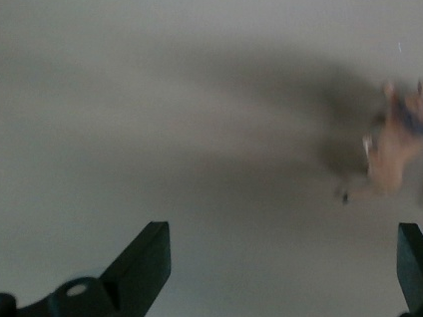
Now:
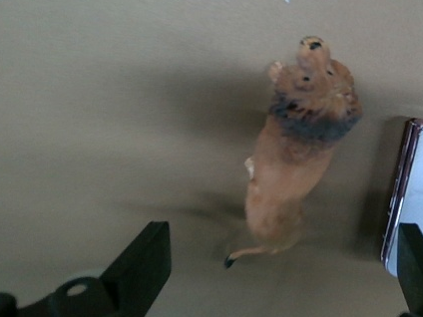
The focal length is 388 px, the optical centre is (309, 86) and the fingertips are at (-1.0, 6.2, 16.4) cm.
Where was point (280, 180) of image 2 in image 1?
[397, 154]
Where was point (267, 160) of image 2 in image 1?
[390, 142]
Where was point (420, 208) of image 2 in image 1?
out of view
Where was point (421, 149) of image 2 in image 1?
out of view
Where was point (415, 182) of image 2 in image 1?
out of view
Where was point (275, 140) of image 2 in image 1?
[396, 131]
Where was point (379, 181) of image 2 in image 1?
out of view
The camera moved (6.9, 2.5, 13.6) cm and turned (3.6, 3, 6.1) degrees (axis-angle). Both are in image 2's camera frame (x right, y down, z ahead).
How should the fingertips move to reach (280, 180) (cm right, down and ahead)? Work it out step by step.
Same point in image 1: (397, 154)
Lens distortion: small
Without the rotation = (397, 154) rotated by (-3.6, -3, -6.1) degrees = (385, 170)
Parallax in x = 385 - 280 = 105 px
Pixels from centre = 385 - 309 = 76 px
Depth = (focal length * move right - pixels from centre * move ahead) / parallax = (388 * 6.9 - 76 * 13.6) / 105 = (2677.2 - 1033.6) / 105 = 1643.6 / 105 = 15.7 cm
Right of the camera = (x - centre x) * depth / focal length = (280 - 309) * 15.7 / 388 = -1.2 cm
Down from the camera = (y - centre y) * depth / focal length = (180 - 86) * 15.7 / 388 = 3.8 cm
From the fingertips = (right, down, depth) - fingertips = (-1.2, 3.8, 15.7) - (-1.0, 6.2, 16.4) = (-0.2, -2.4, -0.7) cm
Between the fingers? no
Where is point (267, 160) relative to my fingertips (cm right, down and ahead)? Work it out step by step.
Same point in image 1: (390, 142)
Lens distortion: small
Without the rotation = (390, 142) rotated by (-3.6, -3, -6.1) degrees = (377, 159)
Parallax in x = 377 - 267 = 110 px
Pixels from centre = 377 - 309 = 68 px
Depth = (focal length * move right - pixels from centre * move ahead) / parallax = (388 * 6.9 - 68 * 13.6) / 110 = (2677.2 - 924.8) / 110 = 1752.4 / 110 = 15.9 cm
Right of the camera = (x - centre x) * depth / focal length = (267 - 309) * 15.9 / 388 = -1.7 cm
Down from the camera = (y - centre y) * depth / focal length = (160 - 86) * 15.9 / 388 = 3.0 cm
From the fingertips = (right, down, depth) - fingertips = (-1.7, 3.0, 15.9) - (-1.0, 6.2, 16.4) = (-0.7, -3.2, -0.5) cm
Between the fingers? no
